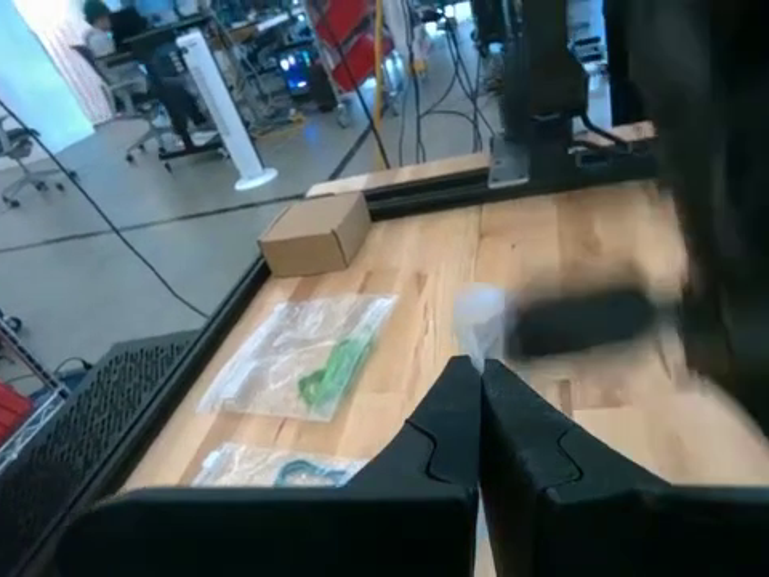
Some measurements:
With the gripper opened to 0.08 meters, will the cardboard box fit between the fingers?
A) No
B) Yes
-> A
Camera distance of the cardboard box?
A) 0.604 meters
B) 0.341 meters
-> A
